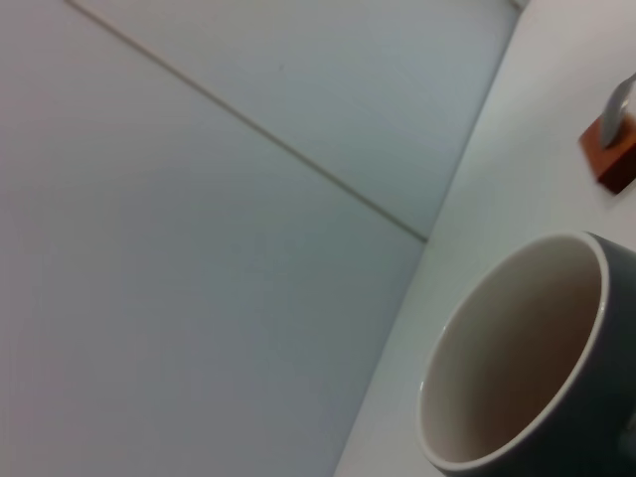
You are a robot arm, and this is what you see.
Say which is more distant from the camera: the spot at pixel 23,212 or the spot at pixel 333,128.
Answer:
the spot at pixel 333,128
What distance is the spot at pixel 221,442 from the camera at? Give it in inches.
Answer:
17.9 inches
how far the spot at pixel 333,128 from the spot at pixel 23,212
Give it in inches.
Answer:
11.6 inches
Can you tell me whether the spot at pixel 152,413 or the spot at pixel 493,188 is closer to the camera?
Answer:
the spot at pixel 152,413
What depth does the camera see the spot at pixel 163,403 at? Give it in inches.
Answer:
17.7 inches
